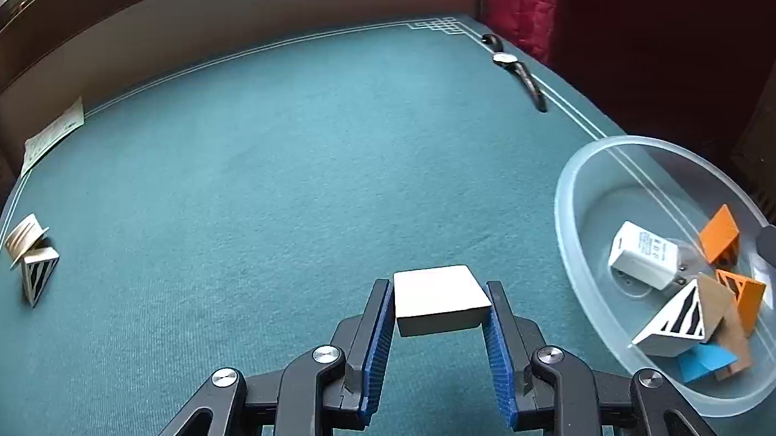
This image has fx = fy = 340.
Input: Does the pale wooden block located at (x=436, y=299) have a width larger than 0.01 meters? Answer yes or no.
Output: Yes.
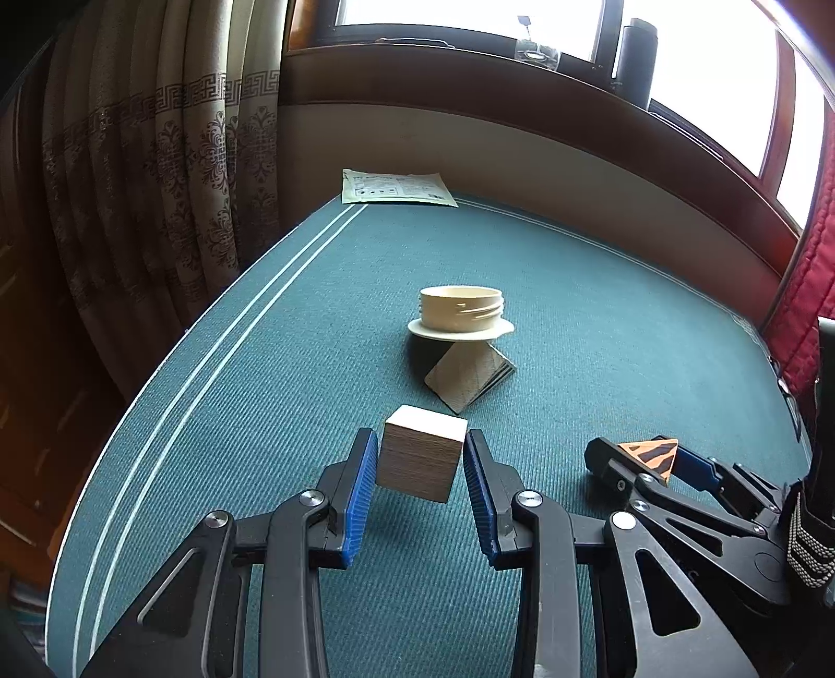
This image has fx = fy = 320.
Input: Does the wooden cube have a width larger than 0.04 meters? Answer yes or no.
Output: No.
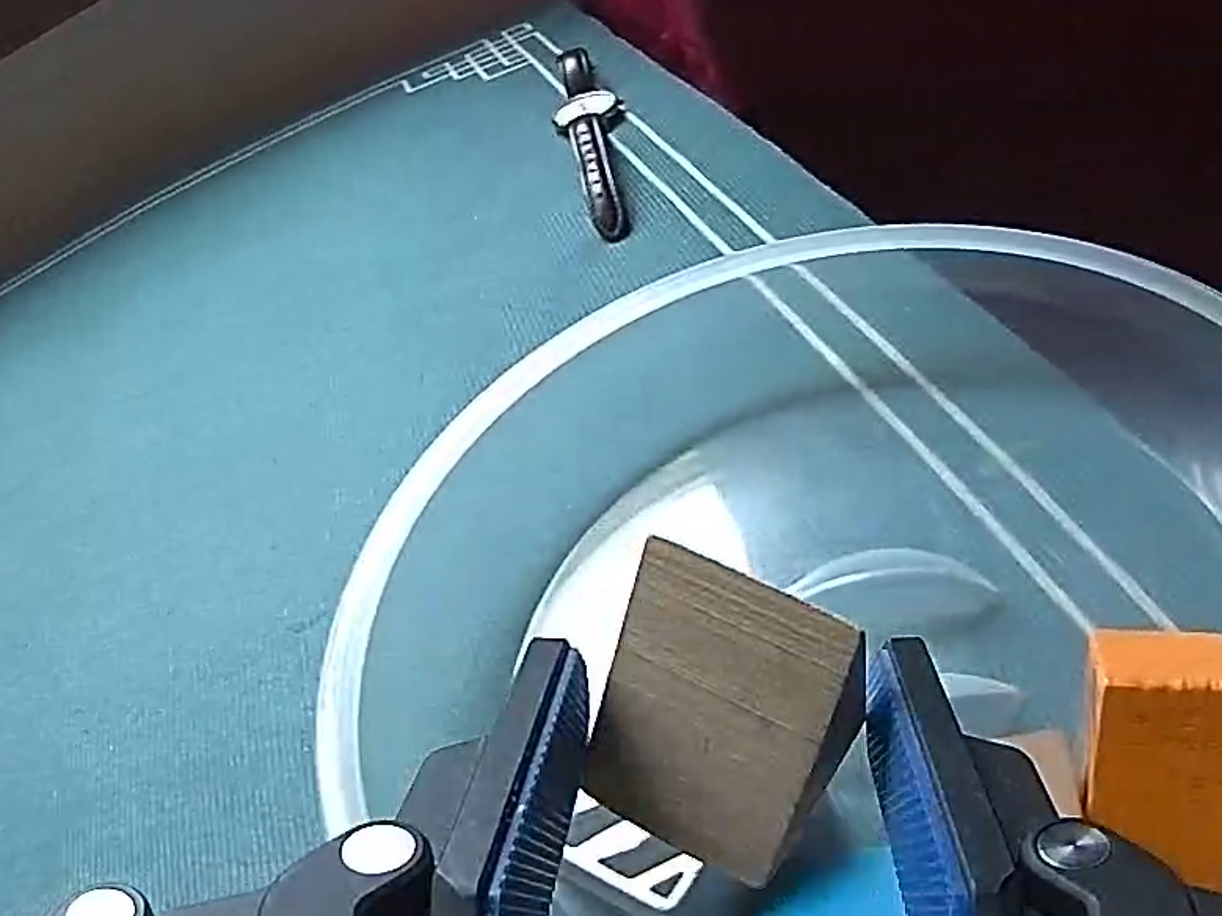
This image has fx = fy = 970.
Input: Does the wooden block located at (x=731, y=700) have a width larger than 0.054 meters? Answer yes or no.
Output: No.
